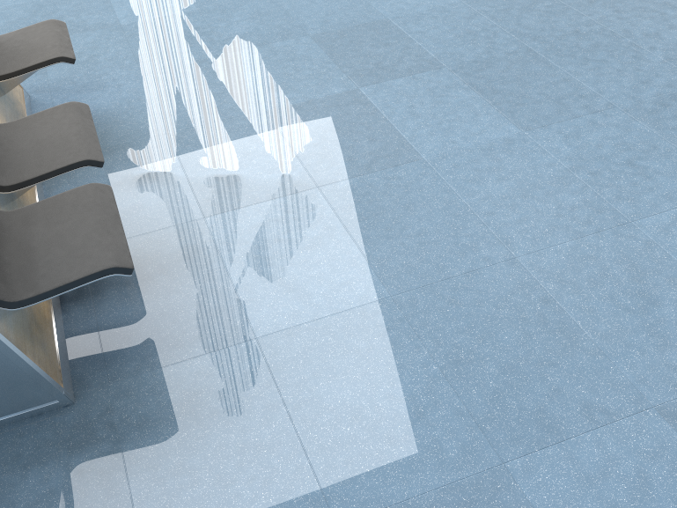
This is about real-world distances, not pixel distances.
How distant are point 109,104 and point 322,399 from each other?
7.46 ft

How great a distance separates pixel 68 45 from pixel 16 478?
2160mm

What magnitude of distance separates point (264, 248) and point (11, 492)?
1.22 meters

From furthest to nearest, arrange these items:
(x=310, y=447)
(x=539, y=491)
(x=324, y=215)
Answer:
(x=324, y=215)
(x=310, y=447)
(x=539, y=491)

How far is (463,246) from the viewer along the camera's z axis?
2918 millimetres

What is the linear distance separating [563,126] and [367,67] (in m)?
1.11

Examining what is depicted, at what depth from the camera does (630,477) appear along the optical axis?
2.14 m

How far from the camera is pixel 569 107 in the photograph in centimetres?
366

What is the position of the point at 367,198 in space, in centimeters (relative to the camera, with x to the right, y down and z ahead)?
(12, -23, 318)

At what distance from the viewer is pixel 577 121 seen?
11.7 ft

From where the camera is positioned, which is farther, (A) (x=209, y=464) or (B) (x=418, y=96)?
(B) (x=418, y=96)

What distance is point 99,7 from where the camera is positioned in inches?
197

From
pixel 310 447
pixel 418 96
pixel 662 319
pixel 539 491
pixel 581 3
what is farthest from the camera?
pixel 581 3

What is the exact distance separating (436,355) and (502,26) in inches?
100

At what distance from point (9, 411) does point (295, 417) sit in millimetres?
869

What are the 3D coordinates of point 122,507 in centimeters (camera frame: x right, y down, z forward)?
(-59, 69, 213)

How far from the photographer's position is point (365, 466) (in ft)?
7.22

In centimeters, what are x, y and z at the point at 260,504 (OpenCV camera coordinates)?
(-21, 67, 212)

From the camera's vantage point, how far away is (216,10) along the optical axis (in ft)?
15.9

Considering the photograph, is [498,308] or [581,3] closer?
[498,308]

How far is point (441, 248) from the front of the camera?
9.56 feet

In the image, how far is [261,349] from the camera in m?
2.56

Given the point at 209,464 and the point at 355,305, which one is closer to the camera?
the point at 209,464
